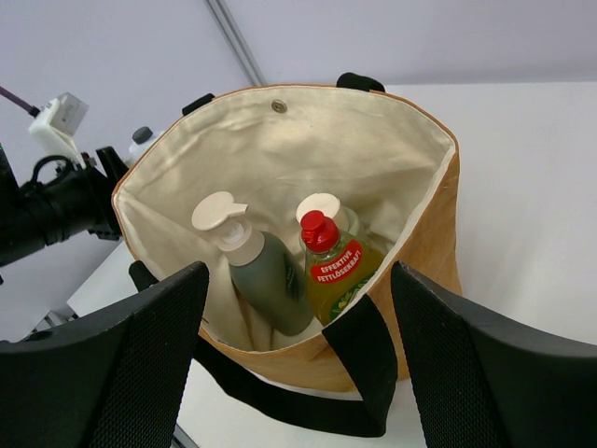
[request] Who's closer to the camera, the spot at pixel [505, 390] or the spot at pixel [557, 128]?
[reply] The spot at pixel [505, 390].
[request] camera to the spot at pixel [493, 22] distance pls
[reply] 56.6 cm.
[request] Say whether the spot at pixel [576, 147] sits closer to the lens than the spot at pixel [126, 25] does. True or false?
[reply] True.
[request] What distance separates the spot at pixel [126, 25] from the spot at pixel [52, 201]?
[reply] 53.9 cm.
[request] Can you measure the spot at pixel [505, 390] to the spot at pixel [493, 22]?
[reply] 66.5 cm.
